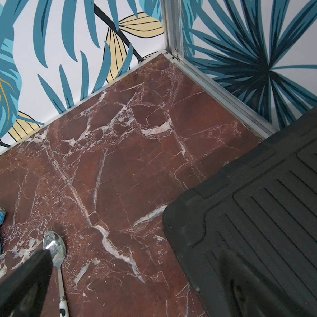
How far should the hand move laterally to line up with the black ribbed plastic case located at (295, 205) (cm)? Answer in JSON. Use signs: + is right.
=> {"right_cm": 16}
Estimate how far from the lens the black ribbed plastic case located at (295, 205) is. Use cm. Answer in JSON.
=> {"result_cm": 18}
